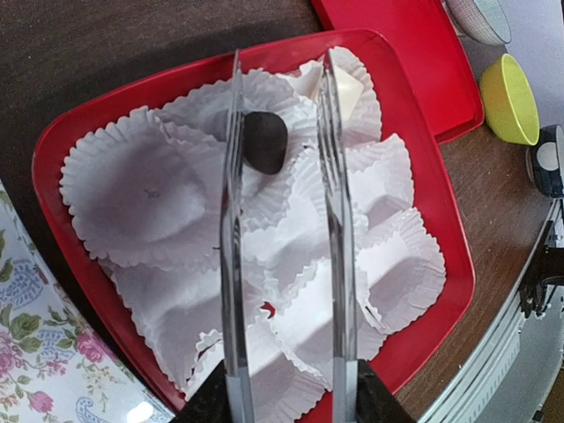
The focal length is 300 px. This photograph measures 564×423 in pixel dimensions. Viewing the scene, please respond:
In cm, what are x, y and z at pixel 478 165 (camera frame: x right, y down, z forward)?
(20.7, -6.0, 27.8)

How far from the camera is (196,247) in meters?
0.135

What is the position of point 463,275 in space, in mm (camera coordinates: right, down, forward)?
(117, 37, 175)

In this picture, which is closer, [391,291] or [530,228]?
[391,291]

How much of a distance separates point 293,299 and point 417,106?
12.7 centimetres

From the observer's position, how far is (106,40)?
128mm

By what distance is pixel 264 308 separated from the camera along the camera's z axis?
5.81 inches

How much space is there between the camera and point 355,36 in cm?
14.3

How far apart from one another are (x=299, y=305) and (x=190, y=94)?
122mm

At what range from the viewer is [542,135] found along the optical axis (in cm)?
31.0

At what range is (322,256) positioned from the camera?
16.2cm

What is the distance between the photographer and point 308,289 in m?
0.162

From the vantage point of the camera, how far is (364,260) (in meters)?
0.175

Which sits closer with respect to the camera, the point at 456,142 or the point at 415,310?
the point at 415,310

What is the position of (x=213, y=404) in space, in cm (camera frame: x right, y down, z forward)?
(-2.0, 4.8, 6.6)

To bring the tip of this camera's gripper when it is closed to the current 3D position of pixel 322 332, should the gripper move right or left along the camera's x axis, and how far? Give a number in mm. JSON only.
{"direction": "right", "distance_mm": 20}

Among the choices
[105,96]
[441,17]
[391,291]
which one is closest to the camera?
[105,96]

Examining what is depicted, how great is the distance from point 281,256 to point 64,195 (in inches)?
4.30

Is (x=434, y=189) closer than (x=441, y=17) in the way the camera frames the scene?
Yes

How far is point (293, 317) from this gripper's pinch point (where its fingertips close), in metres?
0.066

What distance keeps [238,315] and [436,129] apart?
25.0 centimetres

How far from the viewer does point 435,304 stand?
0.604ft

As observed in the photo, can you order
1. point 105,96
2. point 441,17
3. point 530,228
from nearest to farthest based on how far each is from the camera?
point 105,96, point 441,17, point 530,228

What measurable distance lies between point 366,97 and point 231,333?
6.33 inches

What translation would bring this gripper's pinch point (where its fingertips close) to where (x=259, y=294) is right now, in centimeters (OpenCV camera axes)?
(-1.6, -1.6, 5.0)

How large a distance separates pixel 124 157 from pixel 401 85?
15.2 cm

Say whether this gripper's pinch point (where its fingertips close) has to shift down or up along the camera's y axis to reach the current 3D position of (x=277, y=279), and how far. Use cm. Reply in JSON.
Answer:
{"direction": "up", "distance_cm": 2.3}
